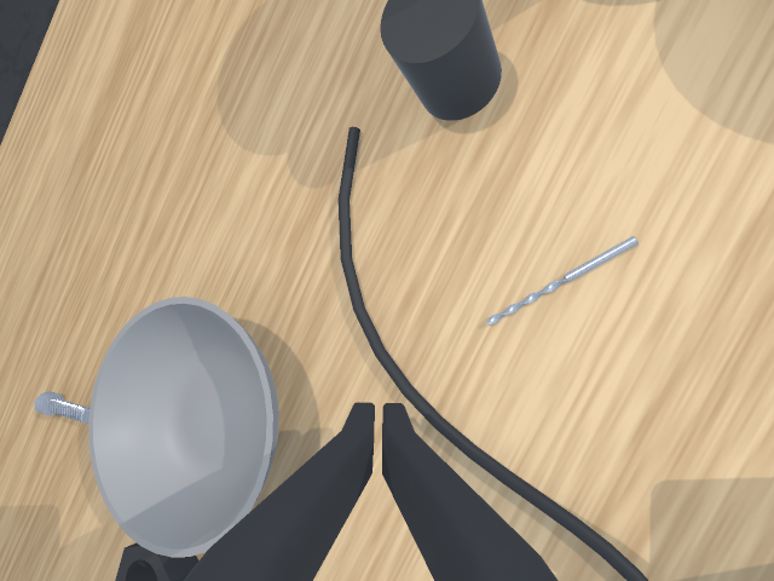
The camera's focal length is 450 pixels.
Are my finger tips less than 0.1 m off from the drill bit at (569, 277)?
Yes.
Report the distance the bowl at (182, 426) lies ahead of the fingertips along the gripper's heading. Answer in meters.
0.067 m.
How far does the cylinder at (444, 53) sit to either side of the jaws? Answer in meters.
Right by 0.021 m.
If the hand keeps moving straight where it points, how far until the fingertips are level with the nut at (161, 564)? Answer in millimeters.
41 mm.
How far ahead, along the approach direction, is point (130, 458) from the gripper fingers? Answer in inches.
2.3 in.
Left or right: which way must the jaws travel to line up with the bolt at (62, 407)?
Left.
